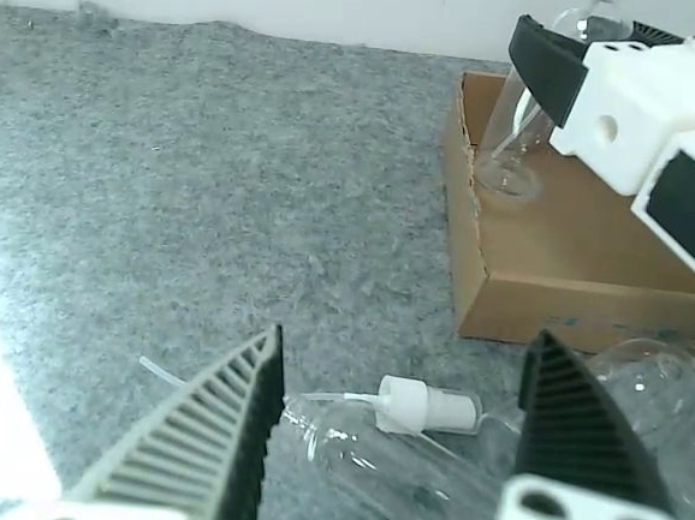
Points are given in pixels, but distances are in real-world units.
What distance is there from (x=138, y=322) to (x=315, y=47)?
0.22 m

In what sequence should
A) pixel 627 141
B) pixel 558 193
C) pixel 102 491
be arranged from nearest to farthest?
pixel 102 491
pixel 627 141
pixel 558 193

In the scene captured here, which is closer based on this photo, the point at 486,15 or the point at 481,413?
the point at 481,413

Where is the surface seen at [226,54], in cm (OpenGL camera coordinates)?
(-7.9, 13.5, -35.6)

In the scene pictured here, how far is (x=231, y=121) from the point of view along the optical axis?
12.76 inches

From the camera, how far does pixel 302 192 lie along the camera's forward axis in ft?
0.98

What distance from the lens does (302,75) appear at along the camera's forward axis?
1.146 ft

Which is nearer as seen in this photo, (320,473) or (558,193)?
(320,473)

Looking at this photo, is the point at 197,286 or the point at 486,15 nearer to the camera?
the point at 197,286

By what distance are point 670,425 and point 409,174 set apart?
175 mm

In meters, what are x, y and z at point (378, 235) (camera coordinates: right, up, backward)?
(0.016, 0.013, -0.285)

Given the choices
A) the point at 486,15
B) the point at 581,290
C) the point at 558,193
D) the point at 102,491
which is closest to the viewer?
the point at 102,491

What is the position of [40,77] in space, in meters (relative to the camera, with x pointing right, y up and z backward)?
(-0.192, 0.115, -0.338)

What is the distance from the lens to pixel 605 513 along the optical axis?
7.6 cm

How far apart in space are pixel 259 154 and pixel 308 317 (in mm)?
109

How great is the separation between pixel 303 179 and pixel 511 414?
16.1 cm

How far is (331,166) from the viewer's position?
31.0 cm

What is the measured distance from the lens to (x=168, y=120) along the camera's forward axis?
1.058 feet

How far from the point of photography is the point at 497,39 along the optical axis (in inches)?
16.72

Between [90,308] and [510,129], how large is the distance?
0.751ft

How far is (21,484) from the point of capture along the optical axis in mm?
211

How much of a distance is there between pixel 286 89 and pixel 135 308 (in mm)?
168

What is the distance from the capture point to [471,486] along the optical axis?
0.730 feet
